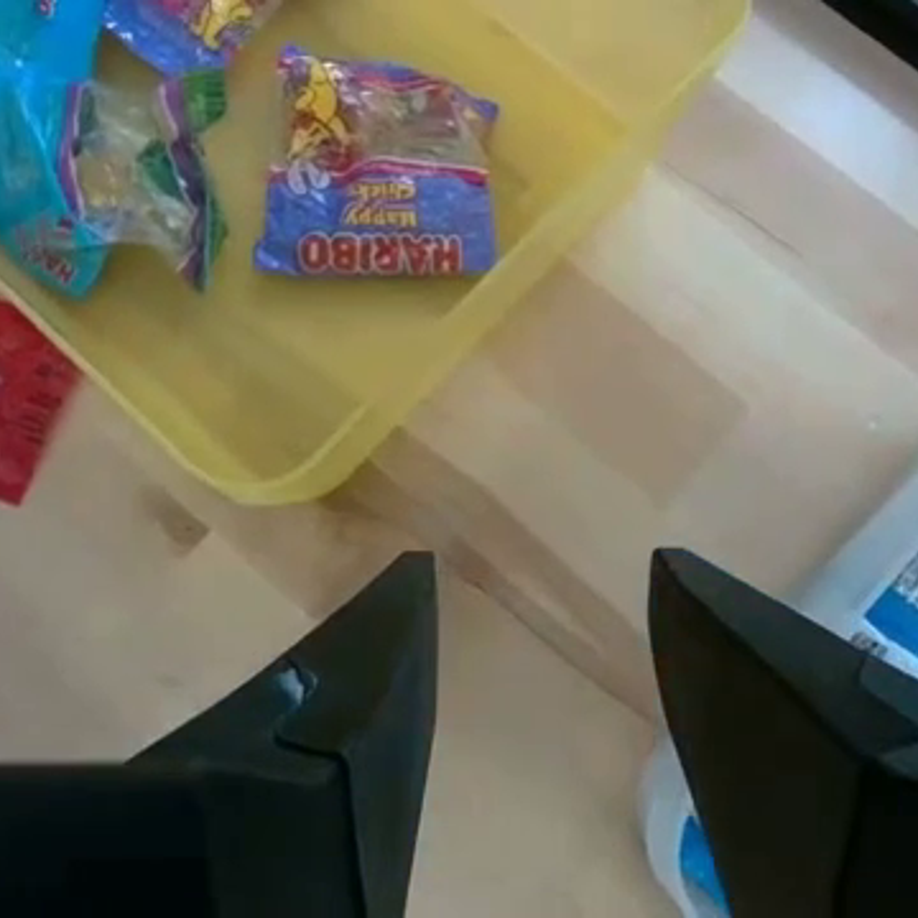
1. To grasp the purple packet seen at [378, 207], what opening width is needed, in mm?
61 millimetres
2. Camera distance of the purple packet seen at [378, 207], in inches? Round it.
9 inches
